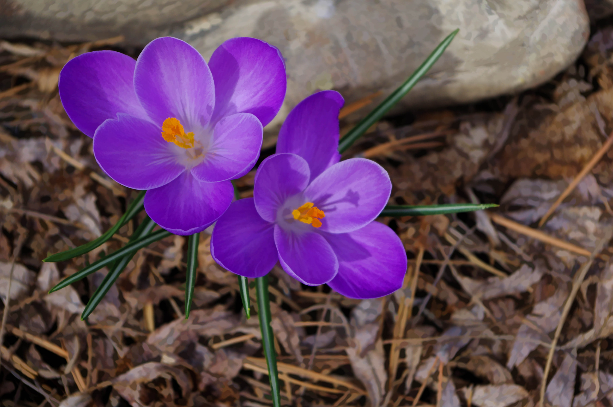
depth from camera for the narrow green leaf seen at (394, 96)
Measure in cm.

14.6 cm

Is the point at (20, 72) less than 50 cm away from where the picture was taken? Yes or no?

yes

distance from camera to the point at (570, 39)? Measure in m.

0.183 m

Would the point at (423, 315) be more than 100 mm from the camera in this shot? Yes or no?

yes

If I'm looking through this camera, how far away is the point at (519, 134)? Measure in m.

0.195 m

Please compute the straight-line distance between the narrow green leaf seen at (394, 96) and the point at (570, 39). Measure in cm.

8.6 cm

